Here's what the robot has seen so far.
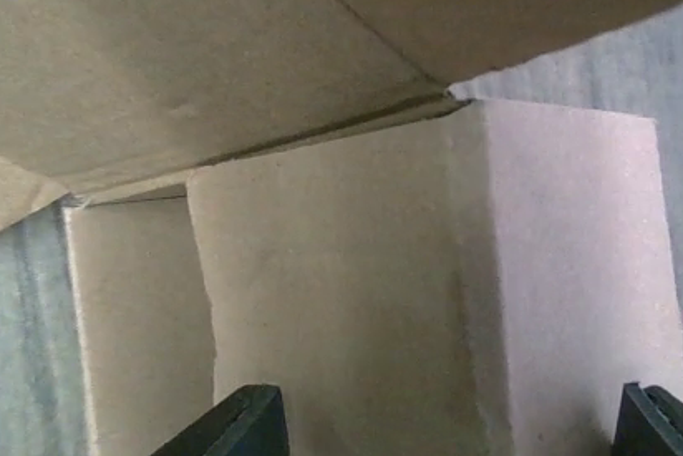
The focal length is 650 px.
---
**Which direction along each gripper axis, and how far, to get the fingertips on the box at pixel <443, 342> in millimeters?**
1 mm left, 21 mm up, 8 mm back

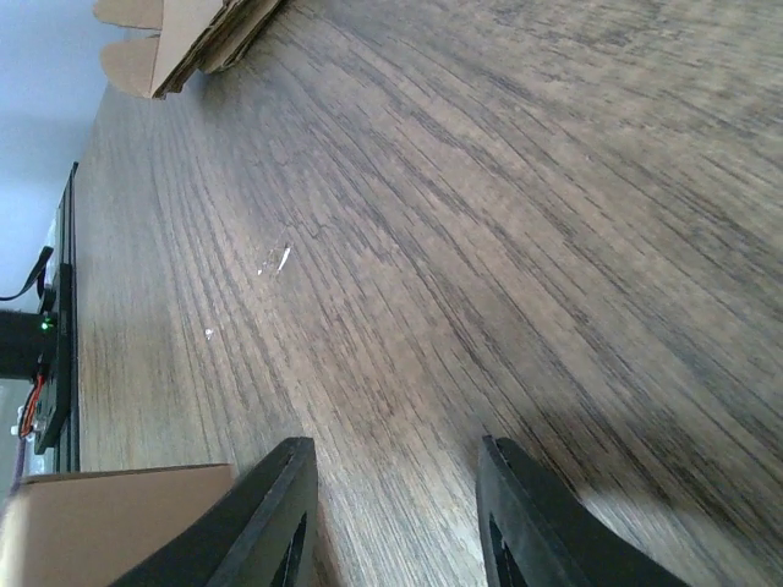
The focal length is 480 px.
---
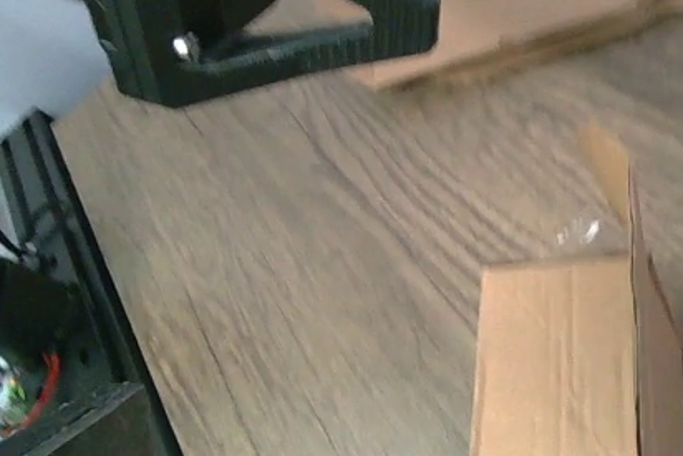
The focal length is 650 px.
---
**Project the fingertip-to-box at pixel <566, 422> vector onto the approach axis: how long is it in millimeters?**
roughly 83 mm

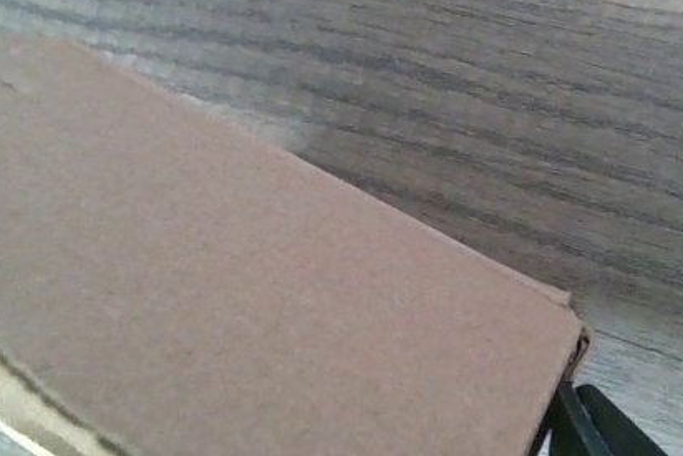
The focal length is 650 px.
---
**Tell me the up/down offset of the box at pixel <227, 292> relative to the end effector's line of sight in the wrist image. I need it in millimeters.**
26 mm up

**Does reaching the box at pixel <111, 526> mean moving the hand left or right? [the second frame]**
left

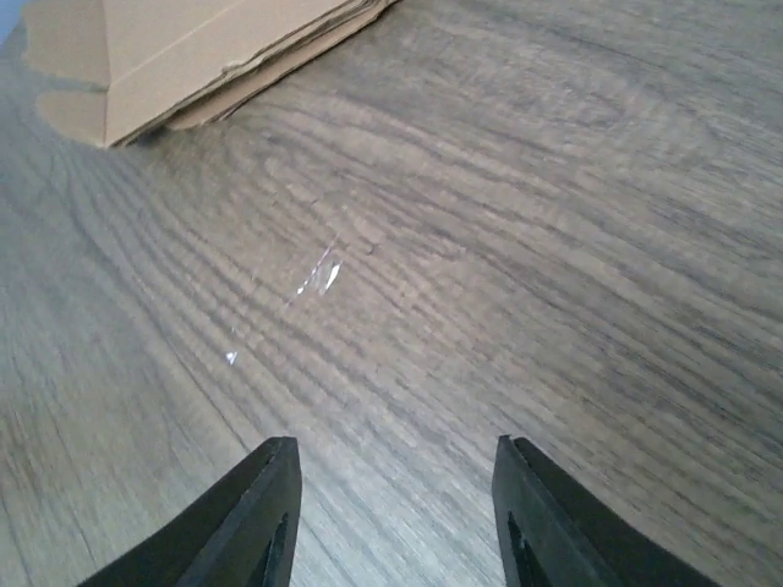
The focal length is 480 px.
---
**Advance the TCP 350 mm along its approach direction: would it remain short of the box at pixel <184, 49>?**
no

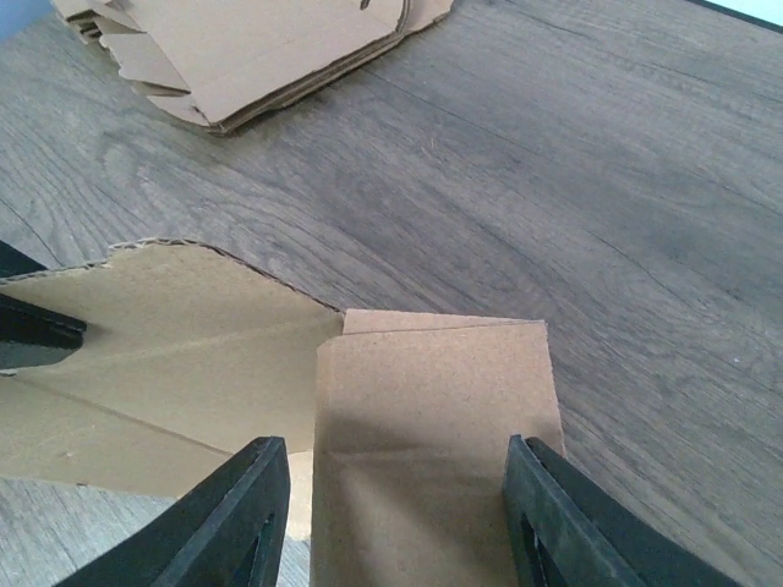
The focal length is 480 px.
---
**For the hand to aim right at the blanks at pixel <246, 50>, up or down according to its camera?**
up

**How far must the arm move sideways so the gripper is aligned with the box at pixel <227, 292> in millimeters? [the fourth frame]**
28 mm left

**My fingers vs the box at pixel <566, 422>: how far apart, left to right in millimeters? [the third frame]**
37 mm right

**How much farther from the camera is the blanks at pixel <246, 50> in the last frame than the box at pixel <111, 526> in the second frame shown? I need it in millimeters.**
280 mm

